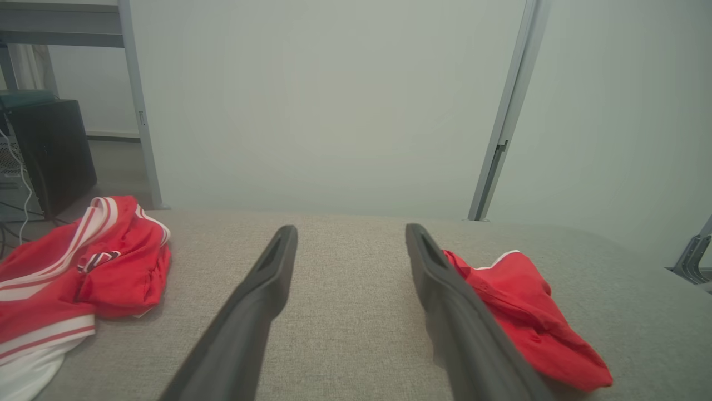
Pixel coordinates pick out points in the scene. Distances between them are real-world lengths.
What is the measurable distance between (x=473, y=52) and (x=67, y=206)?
5.850ft

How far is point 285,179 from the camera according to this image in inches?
31.03

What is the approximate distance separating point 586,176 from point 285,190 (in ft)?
3.013

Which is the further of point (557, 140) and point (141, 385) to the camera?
point (557, 140)

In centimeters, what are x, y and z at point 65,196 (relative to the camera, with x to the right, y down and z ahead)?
(-134.6, -7.4, 121.3)

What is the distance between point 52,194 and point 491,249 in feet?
5.528

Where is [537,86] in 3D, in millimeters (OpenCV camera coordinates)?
(499, -346, 736)

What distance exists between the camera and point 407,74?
0.701 m

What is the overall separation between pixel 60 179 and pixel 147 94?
0.968 m

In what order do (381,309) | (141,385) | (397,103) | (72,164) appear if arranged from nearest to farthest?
1. (141,385)
2. (381,309)
3. (397,103)
4. (72,164)

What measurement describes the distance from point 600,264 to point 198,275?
23.60 inches

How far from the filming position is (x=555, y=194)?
0.889 metres

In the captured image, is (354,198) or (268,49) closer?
(268,49)

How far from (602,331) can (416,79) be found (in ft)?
2.112

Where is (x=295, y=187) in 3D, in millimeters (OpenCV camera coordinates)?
(-176, -72, 801)

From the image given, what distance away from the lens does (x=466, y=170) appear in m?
0.828

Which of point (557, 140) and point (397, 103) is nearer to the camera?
point (397, 103)

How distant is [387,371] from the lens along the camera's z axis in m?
0.236

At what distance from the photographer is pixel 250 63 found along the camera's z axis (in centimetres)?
65.8

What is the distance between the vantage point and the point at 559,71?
0.719 metres

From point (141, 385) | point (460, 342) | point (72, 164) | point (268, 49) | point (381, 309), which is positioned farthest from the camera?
point (72, 164)

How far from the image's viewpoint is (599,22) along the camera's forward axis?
669mm

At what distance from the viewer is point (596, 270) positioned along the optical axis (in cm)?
41.4
